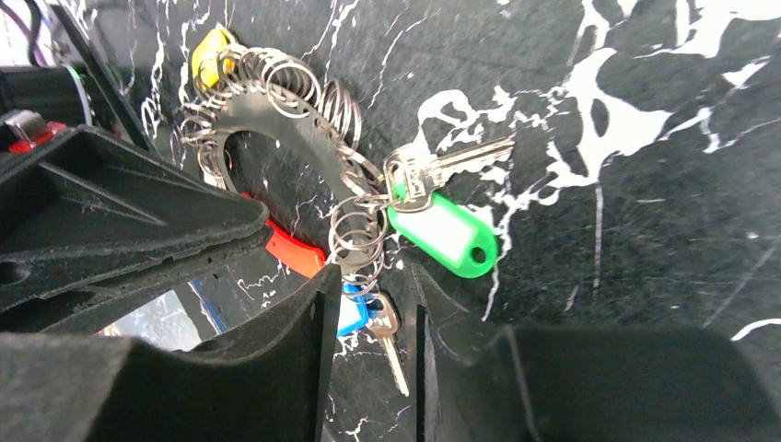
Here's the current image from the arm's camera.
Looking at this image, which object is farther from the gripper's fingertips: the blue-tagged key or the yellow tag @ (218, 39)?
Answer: the yellow tag
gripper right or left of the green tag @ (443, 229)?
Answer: left
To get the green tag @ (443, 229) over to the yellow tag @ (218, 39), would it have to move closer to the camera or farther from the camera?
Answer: farther
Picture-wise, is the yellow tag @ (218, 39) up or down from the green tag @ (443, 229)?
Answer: up
